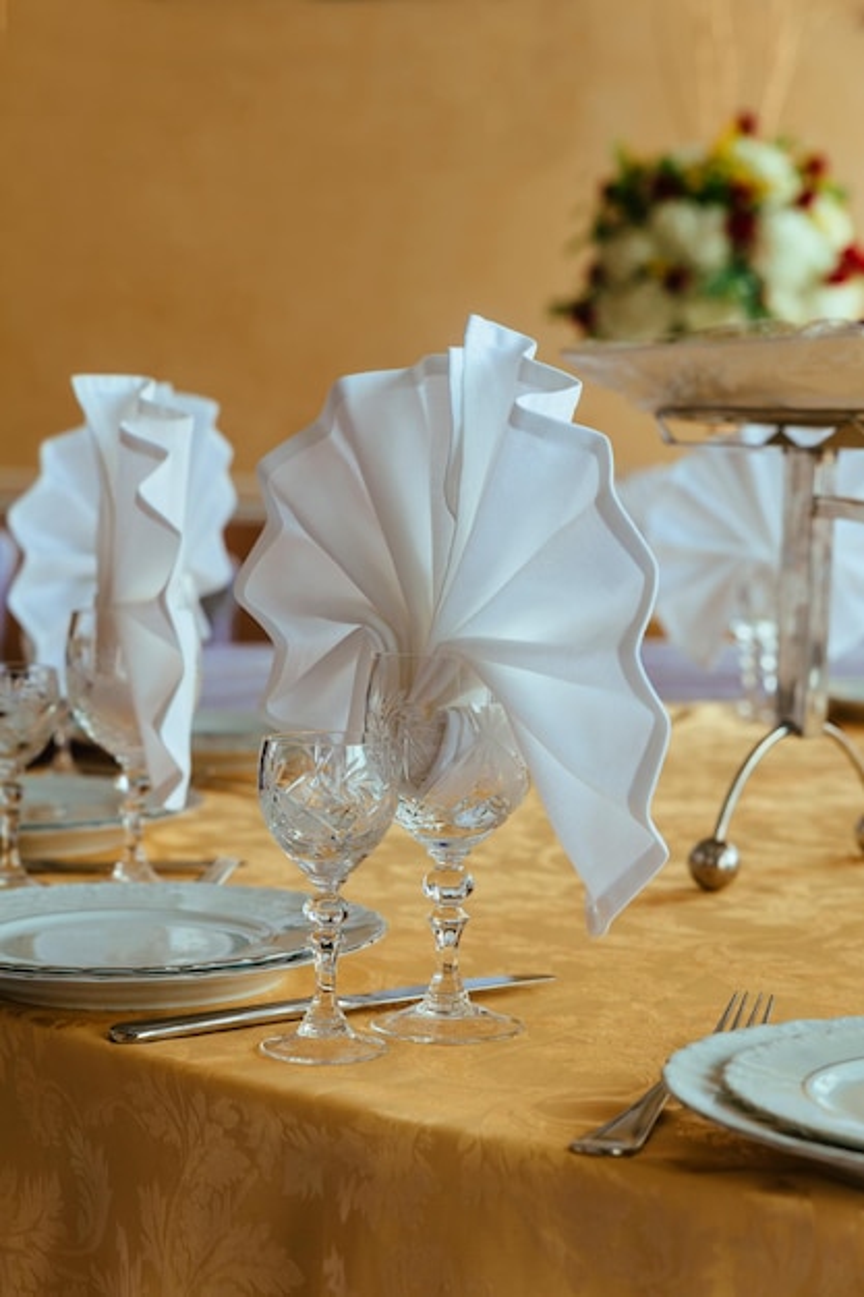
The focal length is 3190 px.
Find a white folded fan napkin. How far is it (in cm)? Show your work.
Pixel: (473, 579)
Edges: (340, 380), (664, 860)
Size in pixels = sqrt((664 - 340)^2 + (860 - 380)^2) = 579 px
Real size: about 27.7 cm
Depth = focal length * real size / size in pixels = 3190 * 27.7 / 579 = 152.6 cm
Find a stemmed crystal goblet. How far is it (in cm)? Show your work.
Pixel: (446, 815)
Edges: (438, 653), (454, 1043)
Size in pixels = sqrt((454 - 438)^2 + (1043 - 653)^2) = 390 px
Real size: about 18.1 cm
Depth = focal length * real size / size in pixels = 3190 * 18.1 / 390 = 148.0 cm
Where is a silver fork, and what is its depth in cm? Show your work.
Pixel: (657, 1094)
Edges: (593, 1153), (771, 995)
Size in pixels = sqrt((771 - 593)^2 + (1153 - 995)^2) = 238 px
Real size: about 9.7 cm
Depth = focal length * real size / size in pixels = 3190 * 9.7 / 238 = 130.0 cm
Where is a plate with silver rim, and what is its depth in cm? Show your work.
Pixel: (77, 815)
Edges: (21, 819), (199, 802)
Size in pixels = sqrt((199 - 21)^2 + (819 - 802)^2) = 179 px
Real size: about 11.3 cm
Depth = focal length * real size / size in pixels = 3190 * 11.3 / 179 = 201.4 cm
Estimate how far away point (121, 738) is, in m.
1.81
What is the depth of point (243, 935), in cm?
157.3
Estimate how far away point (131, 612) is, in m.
1.82
